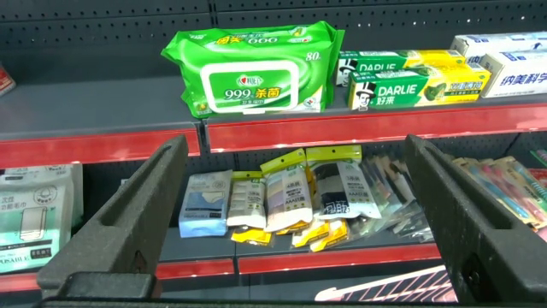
Moving the red shelf lip near (88, 149) over to the red strip near (350, 128) requires a horizontal shift in the frame to the right.
Carrying the green wipes pack near (257, 69) to the red shelf lip near (88, 149) means a horizontal move to the left in the frame.
The side of the image the red strip near (350, 128) must move toward to reach the blue tissue pack near (202, 216) is the left.
